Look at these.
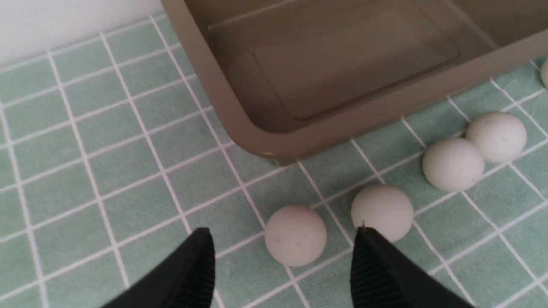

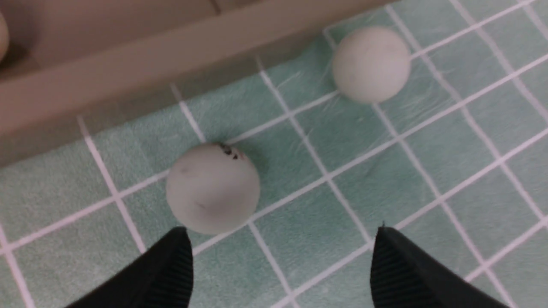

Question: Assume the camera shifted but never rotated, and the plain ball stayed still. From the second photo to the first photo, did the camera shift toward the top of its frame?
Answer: Yes.

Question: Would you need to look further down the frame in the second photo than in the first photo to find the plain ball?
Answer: No.

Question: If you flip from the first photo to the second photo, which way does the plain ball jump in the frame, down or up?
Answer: Up.

